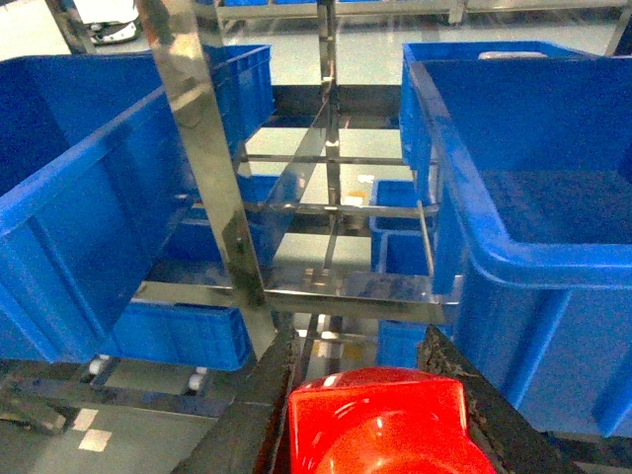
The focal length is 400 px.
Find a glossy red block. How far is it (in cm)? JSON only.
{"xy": [378, 420], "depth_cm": 6.8}
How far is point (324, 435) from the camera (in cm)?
6.9
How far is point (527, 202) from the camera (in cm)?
55.8
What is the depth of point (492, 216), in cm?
21.9
